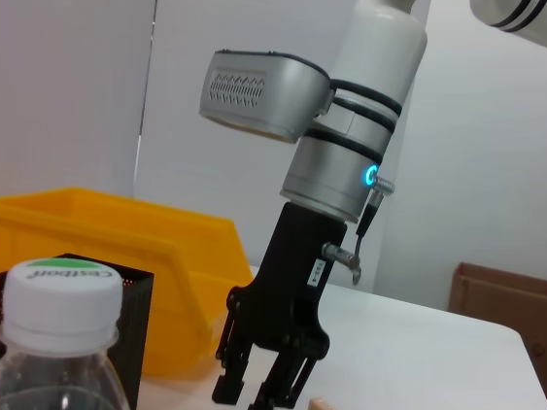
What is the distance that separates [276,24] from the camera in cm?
90.9

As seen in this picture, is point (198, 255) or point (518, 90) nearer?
point (198, 255)

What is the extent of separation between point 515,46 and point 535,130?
1.231 feet

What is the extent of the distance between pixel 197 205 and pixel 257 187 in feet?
0.354

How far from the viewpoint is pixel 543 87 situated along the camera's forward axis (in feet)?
8.428

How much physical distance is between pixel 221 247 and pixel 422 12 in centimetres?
51.3

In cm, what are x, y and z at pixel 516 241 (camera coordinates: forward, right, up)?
(272.0, 110.9, -16.7)

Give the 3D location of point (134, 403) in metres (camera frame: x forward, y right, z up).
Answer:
(0.434, -0.101, -0.145)

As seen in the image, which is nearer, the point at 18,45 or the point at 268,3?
the point at 18,45

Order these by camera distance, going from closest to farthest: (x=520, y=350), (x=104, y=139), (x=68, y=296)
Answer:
(x=68, y=296) < (x=520, y=350) < (x=104, y=139)

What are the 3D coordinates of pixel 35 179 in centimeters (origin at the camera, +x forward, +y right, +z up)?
(72.9, -29.0, 3.1)

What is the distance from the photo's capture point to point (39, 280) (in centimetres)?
16.3

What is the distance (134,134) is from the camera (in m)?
0.966

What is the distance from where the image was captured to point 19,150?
68.9 cm

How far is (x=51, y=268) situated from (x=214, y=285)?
0.440m

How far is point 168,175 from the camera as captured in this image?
0.980m

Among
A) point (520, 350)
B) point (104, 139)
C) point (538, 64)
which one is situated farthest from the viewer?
point (538, 64)

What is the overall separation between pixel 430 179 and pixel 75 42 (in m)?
2.203

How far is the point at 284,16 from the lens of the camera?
0.905m

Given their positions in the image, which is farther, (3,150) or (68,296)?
(3,150)

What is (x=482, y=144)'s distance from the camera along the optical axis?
2660 millimetres

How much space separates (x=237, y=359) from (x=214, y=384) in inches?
5.33

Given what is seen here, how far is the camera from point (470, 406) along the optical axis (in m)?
0.557
